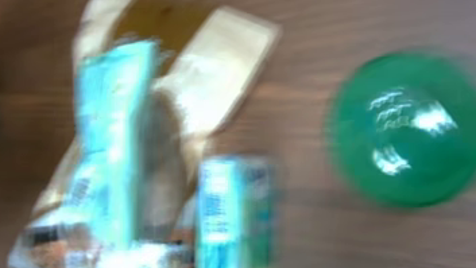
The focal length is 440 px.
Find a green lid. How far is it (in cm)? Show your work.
Location: (406, 116)
Edge pixels: (407, 51), (407, 205)
Apparent size = 205 - 51 = 154 px
True size ≈ 6.2 cm
Depth = focal length · true size / apparent size = 440 · 6.2 / 154 = 17.7 cm
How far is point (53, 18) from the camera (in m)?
0.363
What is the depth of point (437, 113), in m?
0.171
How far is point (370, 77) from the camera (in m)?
0.180
